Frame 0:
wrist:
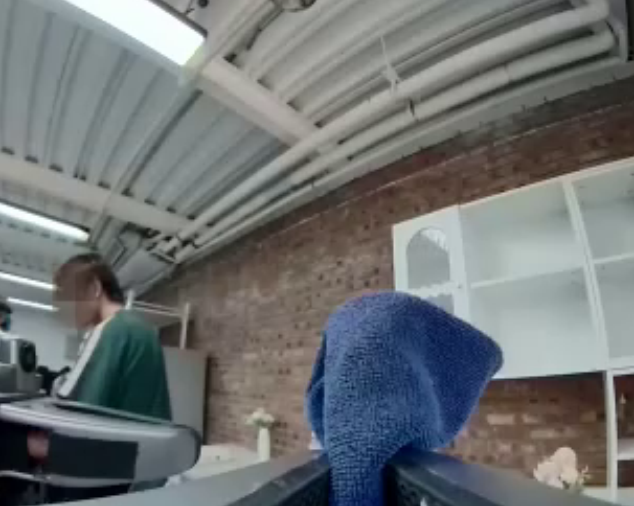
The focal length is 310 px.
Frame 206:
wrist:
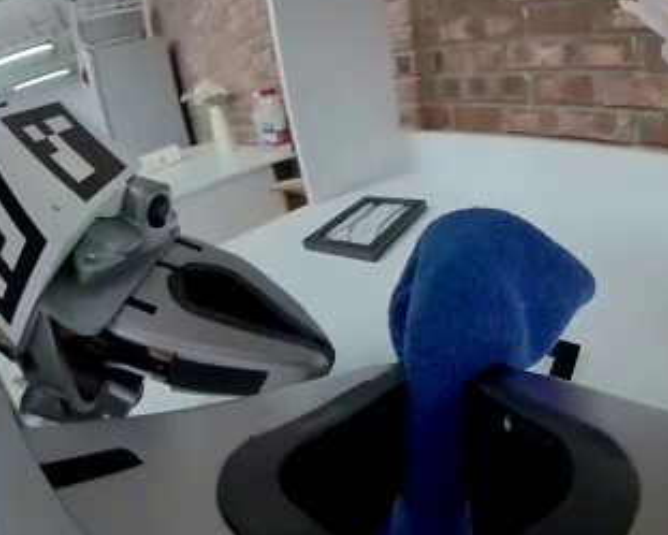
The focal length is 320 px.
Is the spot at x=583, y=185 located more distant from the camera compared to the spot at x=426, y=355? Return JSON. {"answer": true}
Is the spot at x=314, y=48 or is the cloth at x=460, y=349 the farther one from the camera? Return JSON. {"answer": "spot at x=314, y=48"}
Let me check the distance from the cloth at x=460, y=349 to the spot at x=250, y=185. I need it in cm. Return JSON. {"answer_cm": 105}
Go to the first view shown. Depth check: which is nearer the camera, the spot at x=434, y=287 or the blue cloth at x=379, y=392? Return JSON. {"answer": "blue cloth at x=379, y=392"}
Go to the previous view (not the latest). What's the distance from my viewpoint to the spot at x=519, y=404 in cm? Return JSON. {"answer_cm": 97}
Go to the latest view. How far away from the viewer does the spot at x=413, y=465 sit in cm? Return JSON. {"answer_cm": 10}
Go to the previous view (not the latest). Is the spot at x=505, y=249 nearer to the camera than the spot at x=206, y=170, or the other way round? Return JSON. {"answer": "spot at x=505, y=249"}
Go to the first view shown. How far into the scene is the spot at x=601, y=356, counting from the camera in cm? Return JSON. {"answer_cm": 63}
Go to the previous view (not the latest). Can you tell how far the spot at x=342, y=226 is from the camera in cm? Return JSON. {"answer_cm": 200}
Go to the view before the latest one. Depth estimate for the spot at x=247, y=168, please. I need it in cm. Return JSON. {"answer_cm": 260}
